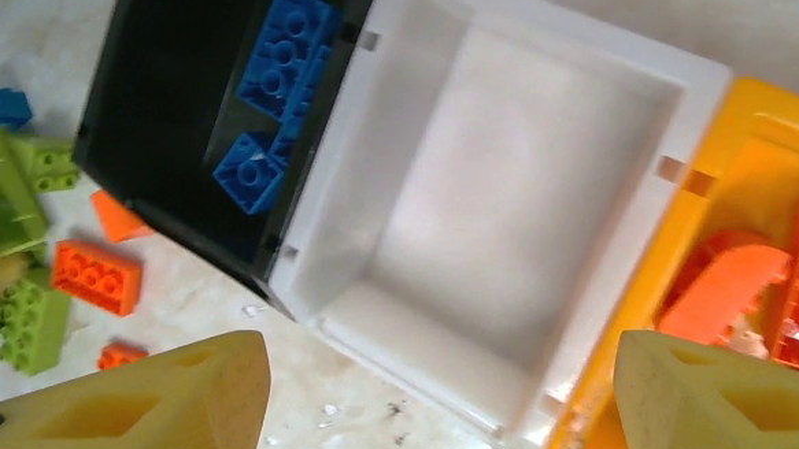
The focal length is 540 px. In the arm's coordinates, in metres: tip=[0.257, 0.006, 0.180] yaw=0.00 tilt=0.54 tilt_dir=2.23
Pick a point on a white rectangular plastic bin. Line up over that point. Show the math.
White rectangular plastic bin: at (548, 163)
Going straight down, the gripper lands at: (565, 219)
Gap right in the image ≈ -0.007 m
Gap up in the image ≈ 0.026 m
Image right, in the arm's axes = (cos(yaw), sin(yaw)) = (cos(0.00), sin(0.00)) = (1.000, 0.000)
Image up, in the arm's axes = (-sin(yaw), cos(yaw)) = (0.000, 1.000)
Move = gap right × image right + gap up × image up = -0.007 × (1.000, 0.000) + 0.026 × (0.000, 1.000) = (-0.007, 0.026) m
Goal = tip + move = (0.257, 0.006) + (-0.007, 0.026) = (0.250, 0.032) m
Length of the move = √((-0.007)² + 0.026²) = 0.027 m
Already lined up (within 0.02 m)? 0.027 ≥ 0.02, so no
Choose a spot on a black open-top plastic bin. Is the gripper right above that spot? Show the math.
Black open-top plastic bin: at (180, 11)
Going straight down, the gripper lands at: (565, 219)
Gap right in the image ≈ -0.166 m
Gap up in the image ≈ 0.097 m
Image right, in the arm's axes = (cos(yaw), sin(yaw)) = (cos(0.00), sin(0.00)) = (1.000, 0.000)
Image up, in the arm's axes = (-sin(yaw), cos(yaw)) = (0.000, 1.000)
Move = gap right × image right + gap up × image up = -0.166 × (1.000, 0.000) + 0.097 × (0.000, 1.000) = (-0.166, 0.097) m
Goal = tip + move = (0.257, 0.006) + (-0.166, 0.097) = (0.091, 0.103) m
Length of the move = √((-0.166)² + 0.097²) = 0.192 m
Lined up (within 0.02 m)? 0.192 ≥ 0.02, so no
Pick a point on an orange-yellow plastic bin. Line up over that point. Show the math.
Orange-yellow plastic bin: at (788, 163)
Going straight down, the gripper lands at: (565, 219)
Gap right in the image ≈ 0.092 m
Gap up in the image ≈ 0.027 m
Image right, in the arm's axes = (cos(yaw), sin(yaw)) = (cos(0.00), sin(0.00)) = (1.000, 0.000)
Image up, in the arm's axes = (-sin(yaw), cos(yaw)) = (0.000, 1.000)
Move = gap right × image right + gap up × image up = 0.092 × (1.000, 0.000) + 0.027 × (0.000, 1.000) = (0.092, 0.027) m
Goal = tip + move = (0.257, 0.006) + (0.092, 0.027) = (0.349, 0.033) m
Length of the move = √(0.092² + 0.027²) = 0.096 m
Already lined up (within 0.02 m)? 0.096 ≥ 0.02, so no
